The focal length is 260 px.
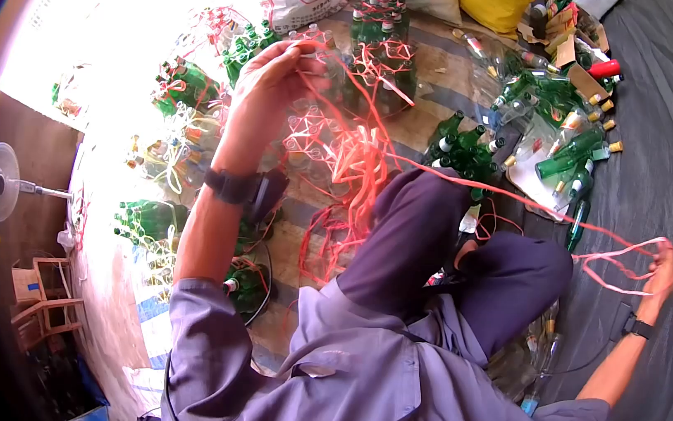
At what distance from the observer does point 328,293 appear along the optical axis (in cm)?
45.9

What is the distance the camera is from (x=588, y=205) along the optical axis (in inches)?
25.38

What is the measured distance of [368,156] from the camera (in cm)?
37.4

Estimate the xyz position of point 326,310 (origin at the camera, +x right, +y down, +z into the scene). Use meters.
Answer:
(-0.022, 0.181, 0.438)

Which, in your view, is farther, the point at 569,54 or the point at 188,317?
the point at 569,54

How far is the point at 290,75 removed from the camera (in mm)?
284

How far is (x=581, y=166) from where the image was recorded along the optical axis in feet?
2.072

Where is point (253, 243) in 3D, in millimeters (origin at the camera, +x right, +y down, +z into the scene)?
(-277, 107, 806)

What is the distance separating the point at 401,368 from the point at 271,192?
0.921ft

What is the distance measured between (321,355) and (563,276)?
1.484ft

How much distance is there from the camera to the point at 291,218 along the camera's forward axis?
89.2 centimetres

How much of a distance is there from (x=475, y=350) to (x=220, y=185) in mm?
503

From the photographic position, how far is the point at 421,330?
0.393 m

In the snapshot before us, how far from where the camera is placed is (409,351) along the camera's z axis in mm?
323

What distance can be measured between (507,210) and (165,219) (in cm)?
124.1

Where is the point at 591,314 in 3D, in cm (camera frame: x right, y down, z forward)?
(84.9, 37.9, 48.0)

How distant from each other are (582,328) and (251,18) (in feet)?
5.948

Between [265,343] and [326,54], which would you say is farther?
[265,343]

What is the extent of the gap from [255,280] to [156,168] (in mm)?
604

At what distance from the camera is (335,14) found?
959mm
